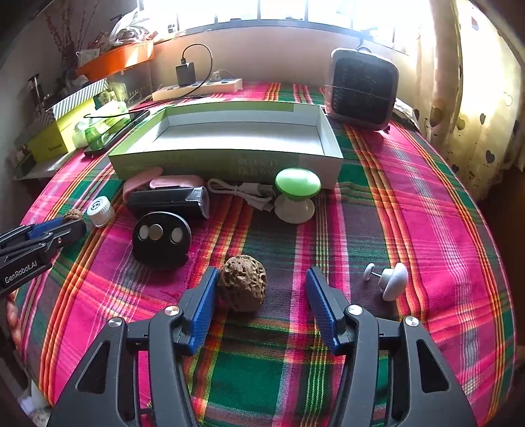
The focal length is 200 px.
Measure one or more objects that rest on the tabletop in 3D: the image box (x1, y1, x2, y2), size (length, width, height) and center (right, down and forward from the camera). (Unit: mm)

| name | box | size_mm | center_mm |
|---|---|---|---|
| white mushroom-shaped knob | [363, 263, 408, 301] | [30, 17, 24] | [80, 42, 108] |
| brown walnut | [217, 255, 267, 312] | [27, 25, 25] | [-11, 41, 108] |
| black oval case | [132, 212, 191, 270] | [45, 34, 27] | [-70, 19, 126] |
| green and white knob | [275, 168, 321, 224] | [31, 26, 30] | [25, -12, 153] |

